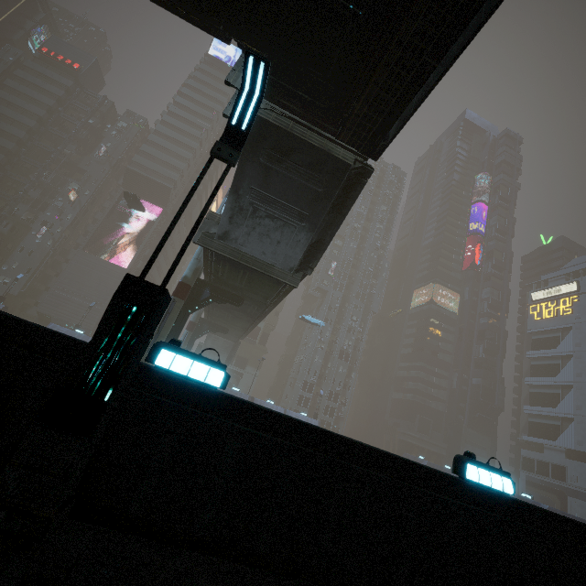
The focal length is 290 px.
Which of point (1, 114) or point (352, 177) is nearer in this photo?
point (352, 177)

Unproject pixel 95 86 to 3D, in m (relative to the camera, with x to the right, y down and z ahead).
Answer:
(-44.40, -46.47, 65.94)

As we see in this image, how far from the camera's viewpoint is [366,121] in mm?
8812

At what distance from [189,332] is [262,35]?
2792cm

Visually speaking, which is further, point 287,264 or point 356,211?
point 356,211

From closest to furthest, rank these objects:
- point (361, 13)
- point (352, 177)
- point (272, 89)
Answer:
point (361, 13) → point (272, 89) → point (352, 177)

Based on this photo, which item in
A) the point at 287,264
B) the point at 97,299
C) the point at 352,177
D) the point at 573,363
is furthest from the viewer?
the point at 573,363

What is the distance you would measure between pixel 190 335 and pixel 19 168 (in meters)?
54.7

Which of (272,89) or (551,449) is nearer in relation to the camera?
(272,89)

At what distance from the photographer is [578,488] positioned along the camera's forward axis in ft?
159

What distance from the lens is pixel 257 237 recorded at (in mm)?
14000

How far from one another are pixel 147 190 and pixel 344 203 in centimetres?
5780

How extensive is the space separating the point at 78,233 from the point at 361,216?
65.1 meters

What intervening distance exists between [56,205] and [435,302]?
286 feet

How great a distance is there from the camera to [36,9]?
225ft

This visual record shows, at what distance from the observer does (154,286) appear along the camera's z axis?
4.04 metres

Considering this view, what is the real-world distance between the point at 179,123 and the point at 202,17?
6494 cm

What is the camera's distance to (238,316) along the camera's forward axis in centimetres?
2675

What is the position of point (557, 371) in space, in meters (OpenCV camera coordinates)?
(53.16, 15.76, 58.97)

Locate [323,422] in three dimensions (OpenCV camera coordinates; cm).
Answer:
(630, 2661, 6019)

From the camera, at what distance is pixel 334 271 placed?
72062 millimetres

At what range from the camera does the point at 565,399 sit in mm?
55156

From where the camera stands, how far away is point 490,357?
231 ft
